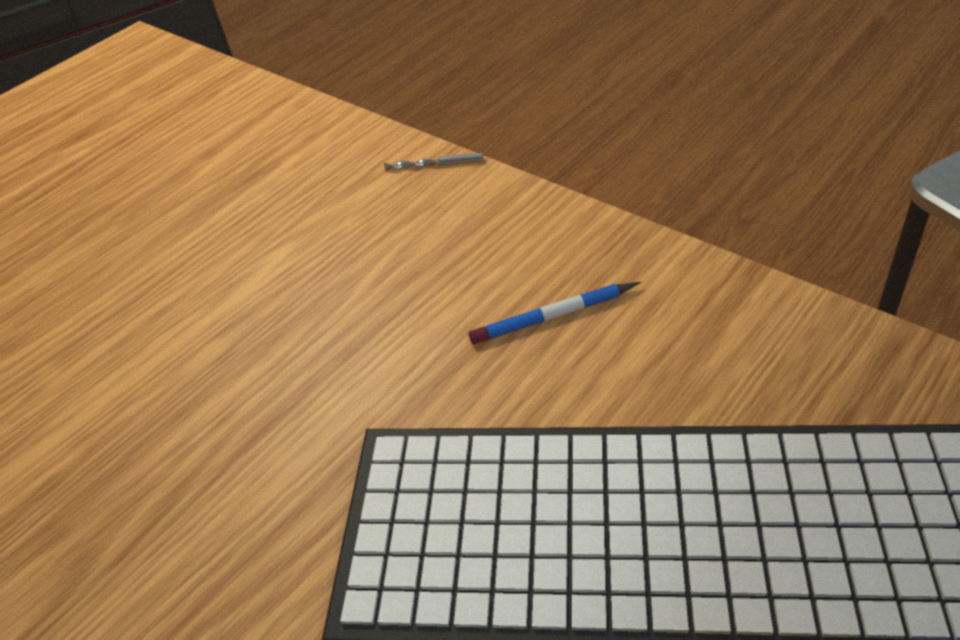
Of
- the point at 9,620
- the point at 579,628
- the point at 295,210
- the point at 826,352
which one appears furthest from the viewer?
the point at 295,210

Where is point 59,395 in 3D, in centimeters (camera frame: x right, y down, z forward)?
(-28.5, 5.1, 57.1)

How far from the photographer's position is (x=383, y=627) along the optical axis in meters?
0.415

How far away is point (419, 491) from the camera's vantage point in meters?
0.466

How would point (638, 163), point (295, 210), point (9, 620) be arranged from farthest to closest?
point (638, 163) → point (295, 210) → point (9, 620)

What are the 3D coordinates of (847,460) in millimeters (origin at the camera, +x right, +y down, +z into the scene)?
(194, 74, 446)

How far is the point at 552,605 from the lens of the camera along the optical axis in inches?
16.09

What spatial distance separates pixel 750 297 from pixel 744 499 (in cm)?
16.6

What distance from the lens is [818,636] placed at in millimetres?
386

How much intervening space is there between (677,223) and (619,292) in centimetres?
130.7

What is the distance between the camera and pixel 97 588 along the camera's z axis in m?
0.465

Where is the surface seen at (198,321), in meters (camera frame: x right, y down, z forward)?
(-0.202, 0.001, 0.604)

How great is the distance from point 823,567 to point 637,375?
15.9 cm

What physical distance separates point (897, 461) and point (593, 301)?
0.206 meters

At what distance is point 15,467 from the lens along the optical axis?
0.532 meters

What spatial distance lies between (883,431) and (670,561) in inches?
5.64

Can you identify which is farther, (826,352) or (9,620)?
(826,352)

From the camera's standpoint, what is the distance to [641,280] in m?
0.578

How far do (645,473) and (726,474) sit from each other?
0.138 feet

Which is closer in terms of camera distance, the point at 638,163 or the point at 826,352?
the point at 826,352

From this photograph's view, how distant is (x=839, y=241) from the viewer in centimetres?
171.6

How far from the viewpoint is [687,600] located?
40.5 cm
